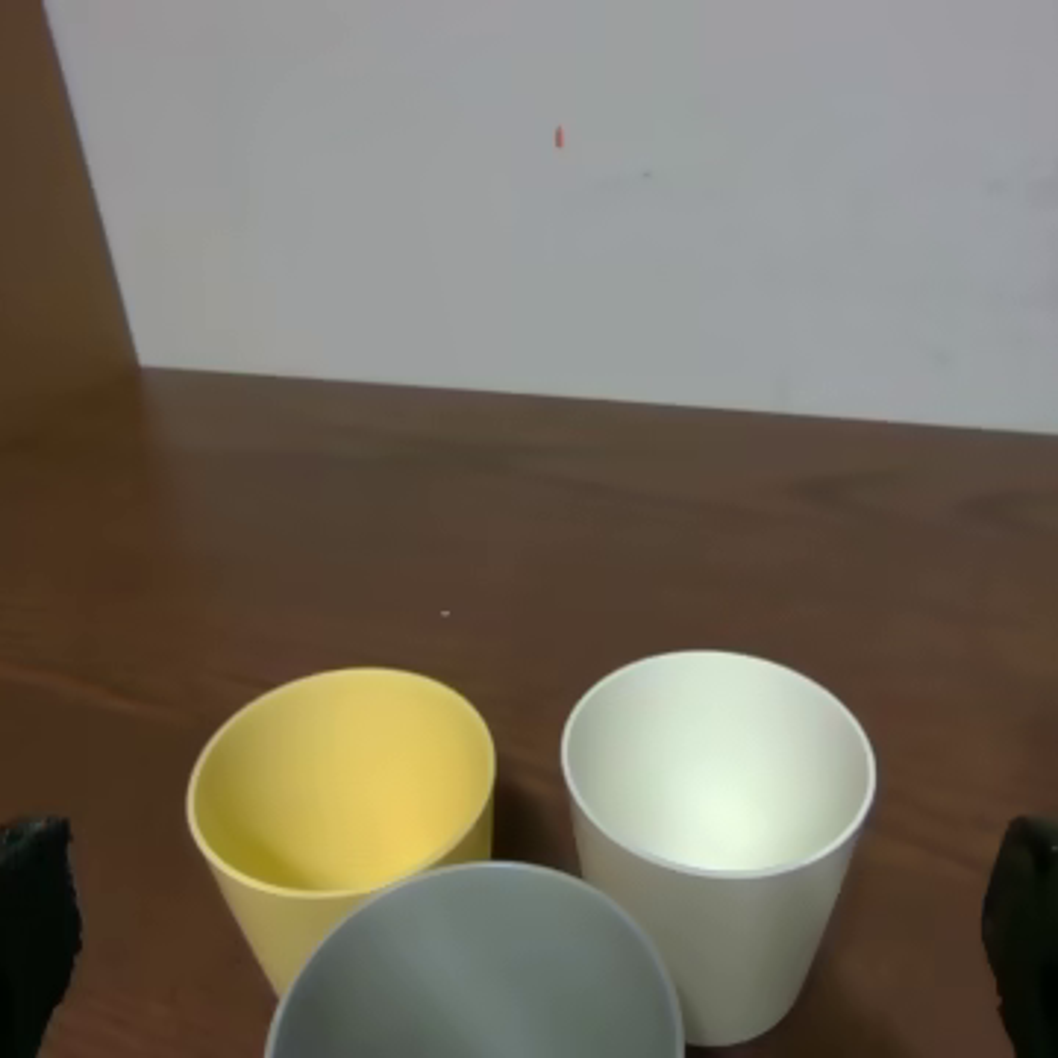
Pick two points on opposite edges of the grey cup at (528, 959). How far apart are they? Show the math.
Physical size ≈ 7.3 cm
Edges: (310, 959), (659, 959)
Size in pixels = 659 - 310 = 349 px
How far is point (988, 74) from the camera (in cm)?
47.5
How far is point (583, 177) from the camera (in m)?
0.575
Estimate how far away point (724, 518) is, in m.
0.500
